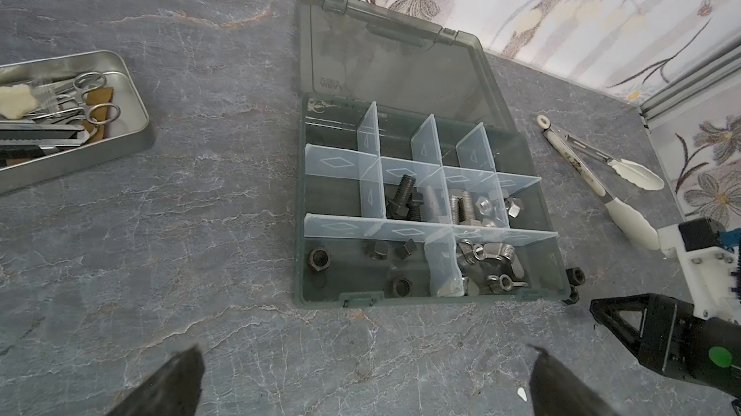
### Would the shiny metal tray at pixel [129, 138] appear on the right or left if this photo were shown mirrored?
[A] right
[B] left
[A]

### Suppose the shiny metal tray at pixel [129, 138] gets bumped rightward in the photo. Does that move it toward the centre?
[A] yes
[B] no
[A]

